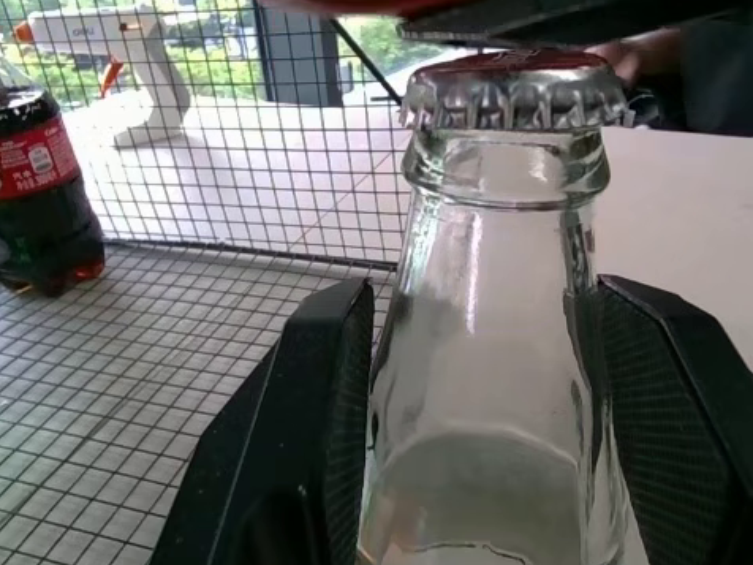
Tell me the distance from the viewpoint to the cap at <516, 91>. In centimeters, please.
Maybe 8.6 cm.

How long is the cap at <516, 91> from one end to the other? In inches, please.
Around 1.2 in, longest side.

